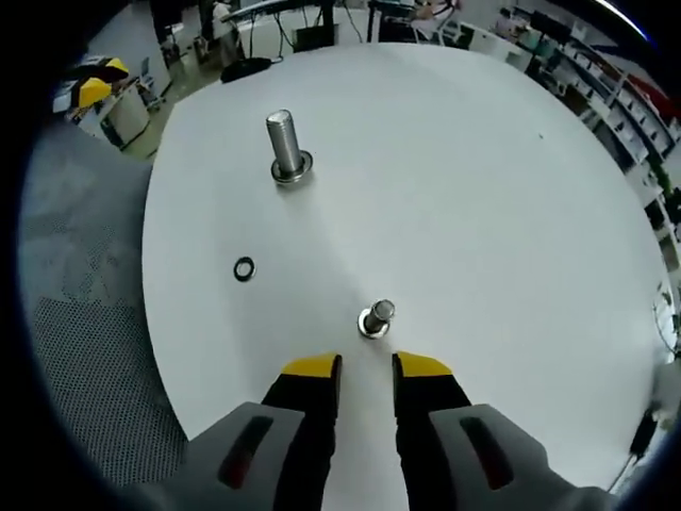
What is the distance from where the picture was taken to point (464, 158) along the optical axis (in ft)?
0.679

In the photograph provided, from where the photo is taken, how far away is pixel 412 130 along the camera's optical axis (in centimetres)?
22.0

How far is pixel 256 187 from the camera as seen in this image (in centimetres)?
18.2

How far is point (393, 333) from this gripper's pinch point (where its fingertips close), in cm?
1.6

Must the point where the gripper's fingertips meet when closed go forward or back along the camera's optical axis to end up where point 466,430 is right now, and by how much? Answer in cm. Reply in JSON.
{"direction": "back", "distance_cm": 8.3}

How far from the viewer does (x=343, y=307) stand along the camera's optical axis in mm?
144

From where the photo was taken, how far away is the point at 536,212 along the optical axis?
0.608 ft

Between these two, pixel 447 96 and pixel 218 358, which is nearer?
pixel 218 358

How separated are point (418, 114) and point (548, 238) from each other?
212 millimetres

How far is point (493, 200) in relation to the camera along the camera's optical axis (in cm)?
18.6

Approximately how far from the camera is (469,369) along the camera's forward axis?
128mm

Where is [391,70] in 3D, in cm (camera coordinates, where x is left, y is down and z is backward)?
(-5.9, -33.2, -30.1)

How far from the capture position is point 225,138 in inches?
8.43

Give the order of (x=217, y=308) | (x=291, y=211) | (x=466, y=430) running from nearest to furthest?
(x=466, y=430), (x=217, y=308), (x=291, y=211)

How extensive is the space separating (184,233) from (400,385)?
0.209 m

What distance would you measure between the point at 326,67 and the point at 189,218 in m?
0.351

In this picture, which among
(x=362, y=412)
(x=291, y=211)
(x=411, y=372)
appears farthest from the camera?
(x=291, y=211)

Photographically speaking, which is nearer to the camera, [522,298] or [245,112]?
[522,298]

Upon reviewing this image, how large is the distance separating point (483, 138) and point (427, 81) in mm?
170

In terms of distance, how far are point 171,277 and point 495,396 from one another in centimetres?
27.8

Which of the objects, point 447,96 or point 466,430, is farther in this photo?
point 447,96

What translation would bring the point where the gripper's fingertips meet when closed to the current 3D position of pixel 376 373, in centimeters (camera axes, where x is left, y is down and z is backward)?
(0.0, 1.9, 0.0)

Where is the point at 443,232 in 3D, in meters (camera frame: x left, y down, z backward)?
(-0.067, -0.018, -0.169)

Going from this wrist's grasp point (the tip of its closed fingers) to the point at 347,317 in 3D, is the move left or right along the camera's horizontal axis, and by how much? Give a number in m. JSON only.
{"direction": "left", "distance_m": 0.018}

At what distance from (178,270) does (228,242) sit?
57 mm

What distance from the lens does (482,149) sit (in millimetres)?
217

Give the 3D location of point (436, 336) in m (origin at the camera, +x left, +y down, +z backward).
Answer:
(-0.052, 0.055, -0.138)
